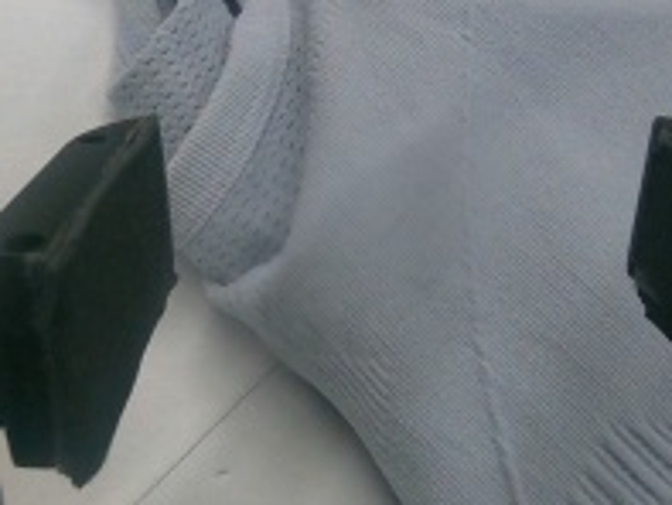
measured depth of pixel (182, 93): 18.1 cm.
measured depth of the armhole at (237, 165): 16.7 cm.
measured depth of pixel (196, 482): 15.9 cm.
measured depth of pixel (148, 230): 10.2 cm.
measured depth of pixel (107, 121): 19.5 cm.
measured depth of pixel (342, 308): 16.4 cm.
